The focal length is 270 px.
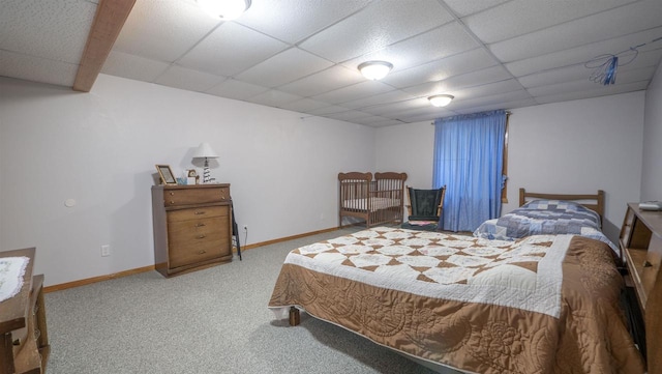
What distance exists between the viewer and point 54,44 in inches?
76.5

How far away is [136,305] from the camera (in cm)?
239

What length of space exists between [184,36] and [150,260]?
102 inches

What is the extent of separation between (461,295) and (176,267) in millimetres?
2975

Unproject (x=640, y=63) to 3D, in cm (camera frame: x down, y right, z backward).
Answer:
(-118, 297, -261)

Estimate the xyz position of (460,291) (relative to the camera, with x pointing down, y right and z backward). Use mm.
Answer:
(506, 629, -1319)

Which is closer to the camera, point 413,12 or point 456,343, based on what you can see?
point 456,343

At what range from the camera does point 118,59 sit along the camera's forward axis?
2.50 meters

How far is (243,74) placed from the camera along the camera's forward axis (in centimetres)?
289

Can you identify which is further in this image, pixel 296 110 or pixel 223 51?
pixel 296 110

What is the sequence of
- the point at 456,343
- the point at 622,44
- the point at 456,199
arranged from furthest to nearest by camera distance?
the point at 456,199 → the point at 622,44 → the point at 456,343

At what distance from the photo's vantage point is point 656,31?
6.59 ft

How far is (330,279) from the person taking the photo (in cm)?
176

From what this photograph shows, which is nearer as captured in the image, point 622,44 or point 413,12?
point 413,12

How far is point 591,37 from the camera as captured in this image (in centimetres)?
210

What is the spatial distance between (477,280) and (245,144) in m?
3.56

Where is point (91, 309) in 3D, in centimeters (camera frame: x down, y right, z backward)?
(104, -204, -232)

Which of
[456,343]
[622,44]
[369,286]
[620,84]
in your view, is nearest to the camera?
[456,343]

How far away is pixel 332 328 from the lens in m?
2.01

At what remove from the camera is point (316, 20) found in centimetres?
187

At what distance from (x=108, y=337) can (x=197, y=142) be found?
2.36 meters

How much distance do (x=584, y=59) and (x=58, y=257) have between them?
5413 millimetres

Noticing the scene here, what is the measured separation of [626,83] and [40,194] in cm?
642
